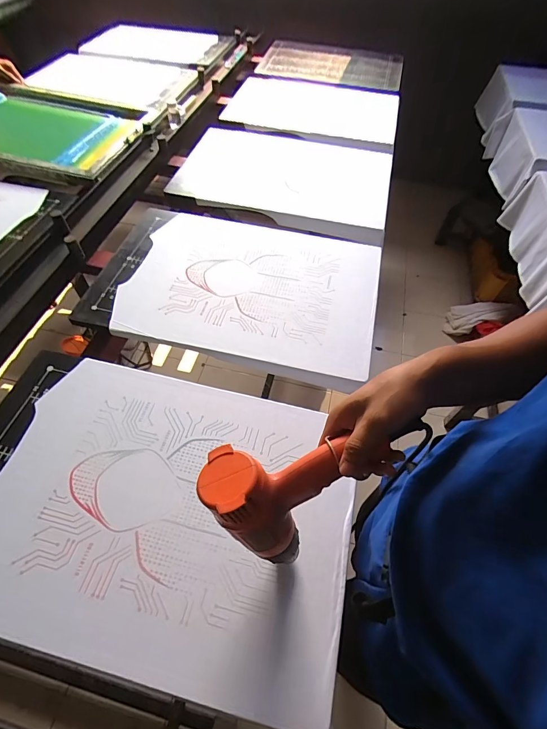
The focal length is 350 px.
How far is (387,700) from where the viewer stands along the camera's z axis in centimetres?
42.8

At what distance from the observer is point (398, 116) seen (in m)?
1.767

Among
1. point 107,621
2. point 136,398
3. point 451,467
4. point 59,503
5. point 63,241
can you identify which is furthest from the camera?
point 63,241

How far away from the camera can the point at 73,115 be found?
4.505ft

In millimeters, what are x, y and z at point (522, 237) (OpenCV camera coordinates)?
(782, -396, 1148)

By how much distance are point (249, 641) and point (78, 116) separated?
175.3 cm

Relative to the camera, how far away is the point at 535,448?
24.5 centimetres

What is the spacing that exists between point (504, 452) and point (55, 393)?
64.9 cm

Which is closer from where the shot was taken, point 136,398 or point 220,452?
point 220,452

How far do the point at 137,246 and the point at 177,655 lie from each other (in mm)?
817

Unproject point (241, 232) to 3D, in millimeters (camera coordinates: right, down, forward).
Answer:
(-83, -337, 920)

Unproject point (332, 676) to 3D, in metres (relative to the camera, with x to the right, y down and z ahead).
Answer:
(0.068, 0.364, 0.400)

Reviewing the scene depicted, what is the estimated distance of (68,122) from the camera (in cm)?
140.2

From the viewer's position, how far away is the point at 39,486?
0.515m

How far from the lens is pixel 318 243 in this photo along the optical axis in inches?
35.16

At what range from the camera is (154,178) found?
1.250m

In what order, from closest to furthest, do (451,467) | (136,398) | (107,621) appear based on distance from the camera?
(451,467) → (107,621) → (136,398)

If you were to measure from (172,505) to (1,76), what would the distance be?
1.699 meters

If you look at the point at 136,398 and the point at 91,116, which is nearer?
the point at 136,398

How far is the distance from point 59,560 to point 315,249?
79.0 centimetres

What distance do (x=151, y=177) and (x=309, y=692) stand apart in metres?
1.372

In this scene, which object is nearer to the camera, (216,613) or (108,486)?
(216,613)

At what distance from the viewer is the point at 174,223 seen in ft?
2.952
